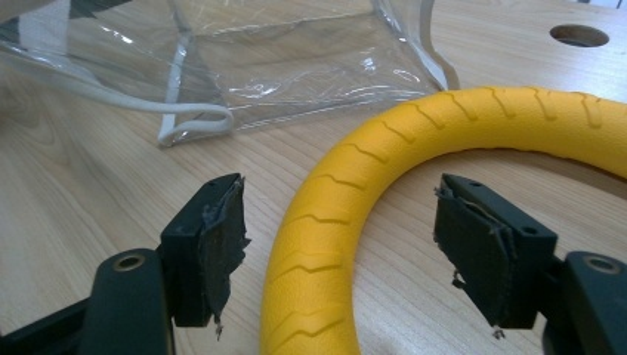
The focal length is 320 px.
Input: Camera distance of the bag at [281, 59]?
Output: 330 millimeters
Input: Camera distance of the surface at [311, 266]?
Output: 138 millimeters
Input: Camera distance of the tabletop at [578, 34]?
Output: 326 millimeters
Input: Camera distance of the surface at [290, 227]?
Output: 155 millimeters
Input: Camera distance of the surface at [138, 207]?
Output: 221 millimeters
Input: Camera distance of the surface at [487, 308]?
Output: 76 millimeters
